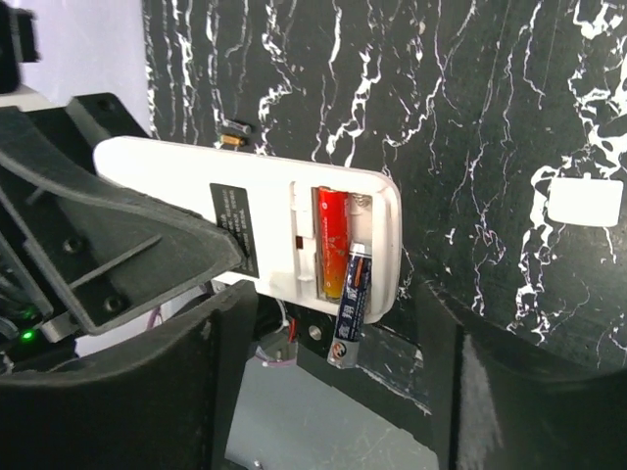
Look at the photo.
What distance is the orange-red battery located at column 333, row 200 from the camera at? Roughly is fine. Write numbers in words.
Five inches.

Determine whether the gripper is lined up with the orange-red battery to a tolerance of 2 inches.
Yes.

